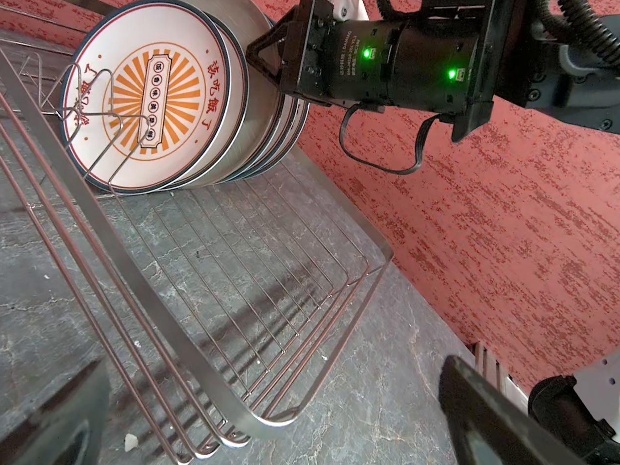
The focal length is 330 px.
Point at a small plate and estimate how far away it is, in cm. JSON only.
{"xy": [145, 96], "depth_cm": 32.3}
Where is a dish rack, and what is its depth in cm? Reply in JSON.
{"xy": [224, 282], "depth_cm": 35.2}
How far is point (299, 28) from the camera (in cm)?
24.7
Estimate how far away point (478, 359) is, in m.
0.629
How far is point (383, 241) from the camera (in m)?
0.759
